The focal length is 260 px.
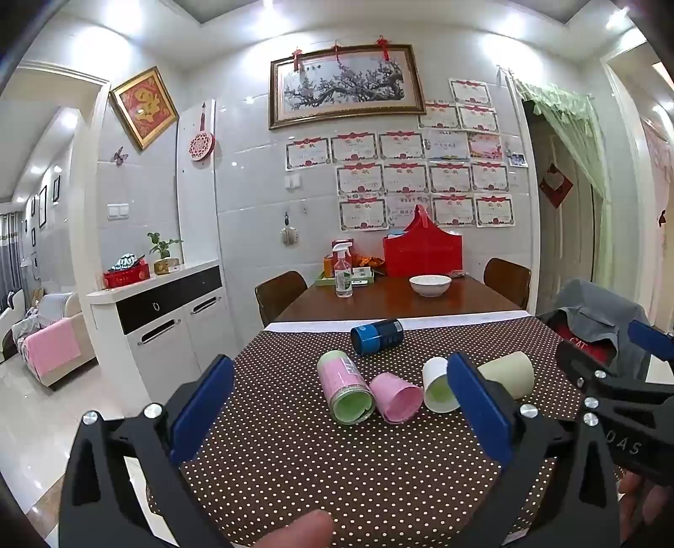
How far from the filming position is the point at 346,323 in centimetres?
76.4

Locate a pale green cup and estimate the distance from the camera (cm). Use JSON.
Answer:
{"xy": [508, 373], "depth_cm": 31.8}

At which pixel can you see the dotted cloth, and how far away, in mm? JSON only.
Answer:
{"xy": [337, 464], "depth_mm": 278}

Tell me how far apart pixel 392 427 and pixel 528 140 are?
1.874m

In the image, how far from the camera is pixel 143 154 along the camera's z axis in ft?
3.912

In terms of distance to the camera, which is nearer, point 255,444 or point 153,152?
point 255,444

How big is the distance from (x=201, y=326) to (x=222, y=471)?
1337 millimetres

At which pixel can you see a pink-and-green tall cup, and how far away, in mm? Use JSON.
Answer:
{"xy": [344, 388], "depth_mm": 353}

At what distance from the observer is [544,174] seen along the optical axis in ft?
5.796

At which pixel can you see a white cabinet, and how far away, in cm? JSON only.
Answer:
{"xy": [169, 312], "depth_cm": 113.0}

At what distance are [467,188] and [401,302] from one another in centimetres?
94.6

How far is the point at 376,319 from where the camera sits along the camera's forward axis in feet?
2.527

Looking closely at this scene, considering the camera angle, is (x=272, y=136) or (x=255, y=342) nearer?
(x=255, y=342)

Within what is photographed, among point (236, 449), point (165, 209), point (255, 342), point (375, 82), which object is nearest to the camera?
point (236, 449)

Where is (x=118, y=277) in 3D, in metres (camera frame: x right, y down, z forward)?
(-1.059, -0.024, 0.904)

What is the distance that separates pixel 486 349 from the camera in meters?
0.507

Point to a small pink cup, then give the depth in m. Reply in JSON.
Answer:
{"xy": [397, 397], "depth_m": 0.352}

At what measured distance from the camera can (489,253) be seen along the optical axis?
4.652 ft

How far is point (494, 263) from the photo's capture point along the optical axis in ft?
4.019

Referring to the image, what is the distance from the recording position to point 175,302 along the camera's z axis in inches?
46.55

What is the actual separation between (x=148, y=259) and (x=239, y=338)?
0.871m

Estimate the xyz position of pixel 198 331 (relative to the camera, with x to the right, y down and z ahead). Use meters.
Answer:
(-0.837, 0.287, 1.356)

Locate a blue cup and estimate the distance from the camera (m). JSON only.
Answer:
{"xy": [376, 336], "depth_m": 0.556}
